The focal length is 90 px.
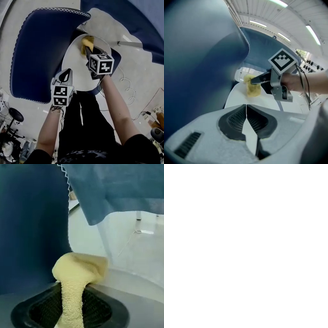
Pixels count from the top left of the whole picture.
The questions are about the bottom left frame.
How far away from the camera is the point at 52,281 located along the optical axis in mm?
203

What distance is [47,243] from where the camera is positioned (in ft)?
0.558

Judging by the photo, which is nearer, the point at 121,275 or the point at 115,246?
the point at 121,275

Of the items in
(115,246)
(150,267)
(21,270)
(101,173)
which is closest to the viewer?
(21,270)

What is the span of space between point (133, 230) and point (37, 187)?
909mm

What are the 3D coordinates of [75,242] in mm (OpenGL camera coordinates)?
(-75, 40, -1029)

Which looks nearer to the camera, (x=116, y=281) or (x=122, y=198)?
(x=116, y=281)

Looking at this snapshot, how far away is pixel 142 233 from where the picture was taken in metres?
0.752

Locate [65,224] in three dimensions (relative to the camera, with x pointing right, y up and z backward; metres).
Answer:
(-0.034, 0.046, -0.180)

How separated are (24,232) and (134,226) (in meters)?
0.980

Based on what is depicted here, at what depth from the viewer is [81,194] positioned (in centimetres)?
20.7

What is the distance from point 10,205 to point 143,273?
73.3 cm

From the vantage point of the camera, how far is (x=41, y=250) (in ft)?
0.541

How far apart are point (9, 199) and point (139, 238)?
2.928 feet

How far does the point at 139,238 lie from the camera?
0.731 m

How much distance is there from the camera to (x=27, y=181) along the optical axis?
106 millimetres

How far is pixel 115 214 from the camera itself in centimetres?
110.6

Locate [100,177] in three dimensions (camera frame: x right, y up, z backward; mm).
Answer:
(48, 166, -178)

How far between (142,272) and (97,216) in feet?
1.749

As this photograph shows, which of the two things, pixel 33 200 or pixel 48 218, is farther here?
pixel 48 218

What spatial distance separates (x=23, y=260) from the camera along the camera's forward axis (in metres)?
0.148

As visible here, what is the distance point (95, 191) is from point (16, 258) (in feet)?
0.802

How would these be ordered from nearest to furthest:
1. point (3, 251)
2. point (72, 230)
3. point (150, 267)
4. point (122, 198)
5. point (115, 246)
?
point (3, 251), point (122, 198), point (150, 267), point (115, 246), point (72, 230)
